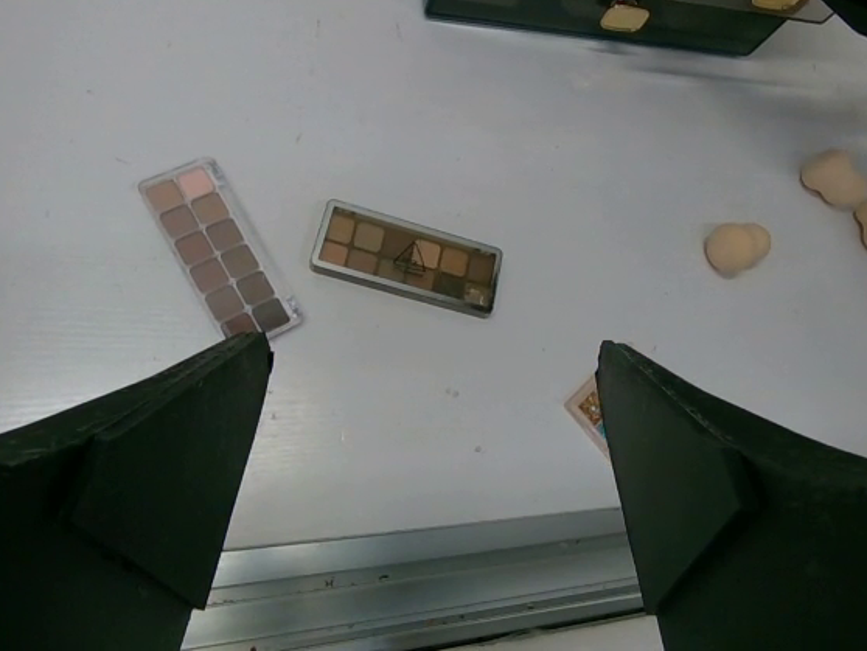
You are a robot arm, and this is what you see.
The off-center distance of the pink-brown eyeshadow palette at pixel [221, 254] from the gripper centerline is 5.7 inches left.
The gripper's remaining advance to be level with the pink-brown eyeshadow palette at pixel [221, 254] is 7.2 inches.
